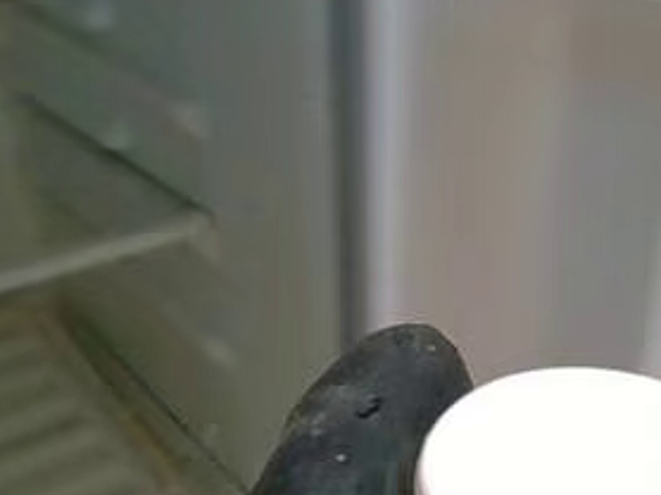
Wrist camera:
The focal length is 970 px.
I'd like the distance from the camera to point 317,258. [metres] 0.395 metres
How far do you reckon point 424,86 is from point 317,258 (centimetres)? 15.1 centimetres
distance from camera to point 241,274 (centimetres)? 45.9 centimetres
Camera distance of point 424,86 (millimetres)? 254 millimetres
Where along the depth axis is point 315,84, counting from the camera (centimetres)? 34.8 centimetres
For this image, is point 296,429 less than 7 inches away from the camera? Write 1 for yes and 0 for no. 1
